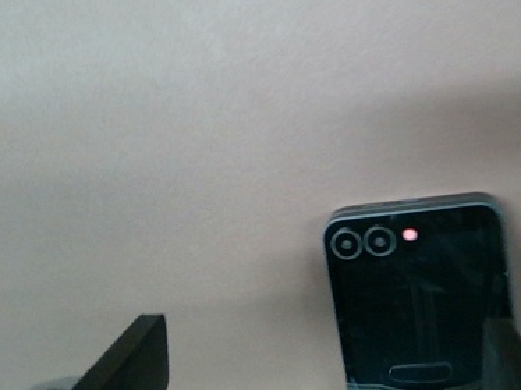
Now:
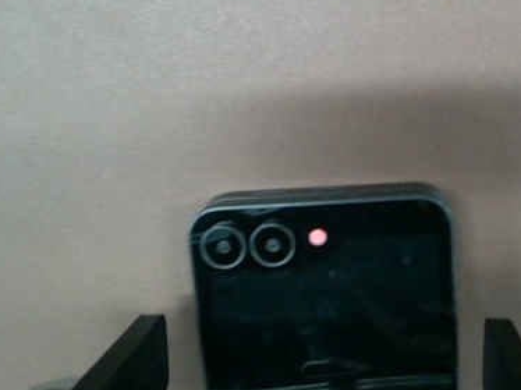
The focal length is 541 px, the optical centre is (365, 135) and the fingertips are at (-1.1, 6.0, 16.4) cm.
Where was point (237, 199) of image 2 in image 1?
[352, 212]
